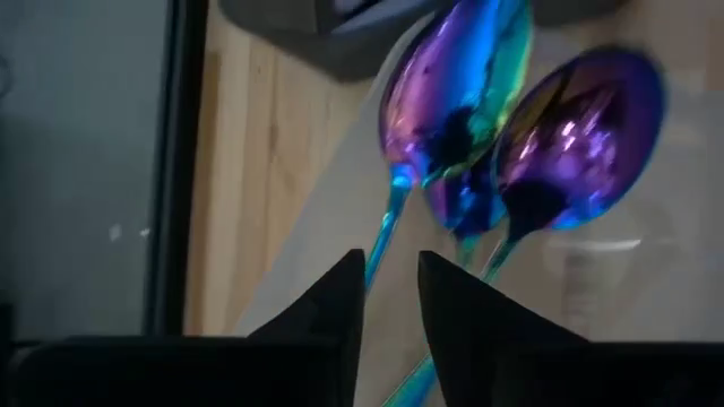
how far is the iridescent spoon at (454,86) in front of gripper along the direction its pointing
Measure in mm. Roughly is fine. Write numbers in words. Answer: thirty millimetres
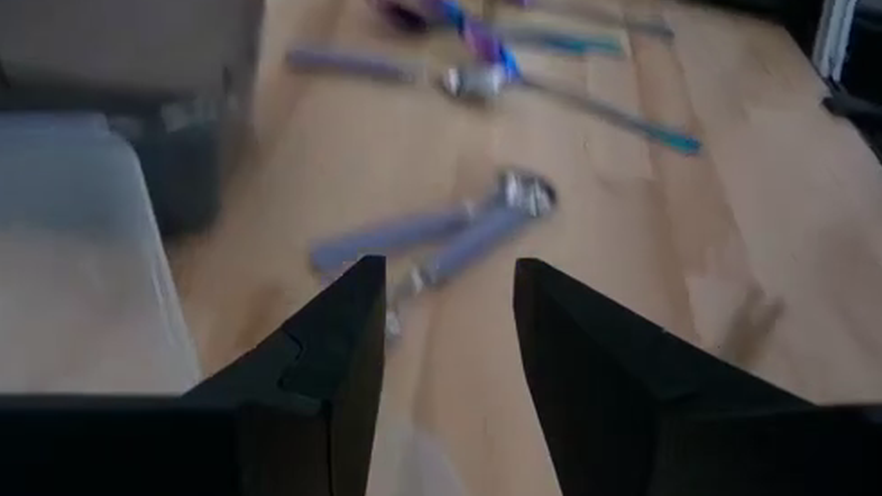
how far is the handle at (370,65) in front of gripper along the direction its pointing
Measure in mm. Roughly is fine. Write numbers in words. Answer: three hundred forty-five millimetres
